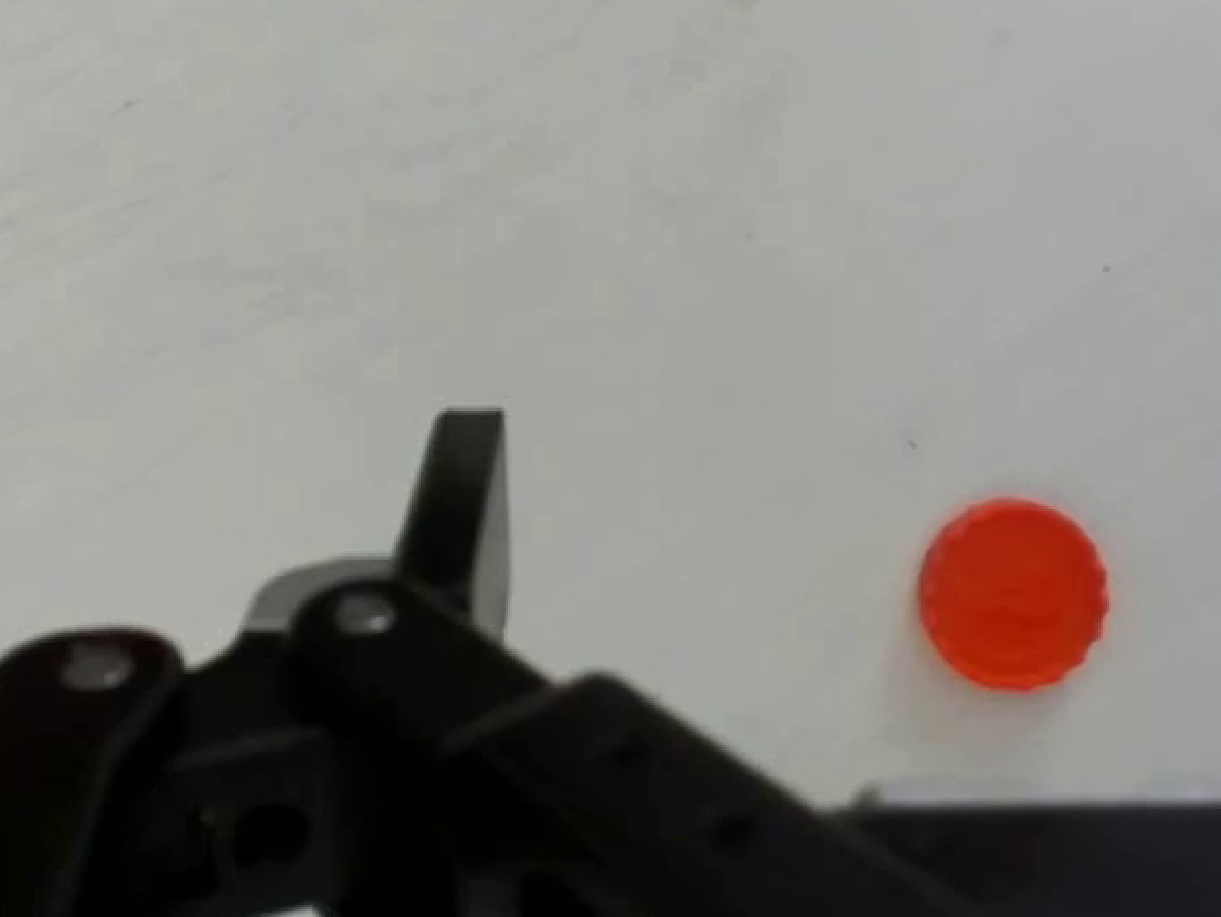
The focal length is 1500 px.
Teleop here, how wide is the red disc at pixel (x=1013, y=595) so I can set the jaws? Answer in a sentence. A grasp on the red disc at pixel (x=1013, y=595) requires a jaw opening of about 1.3 inches.
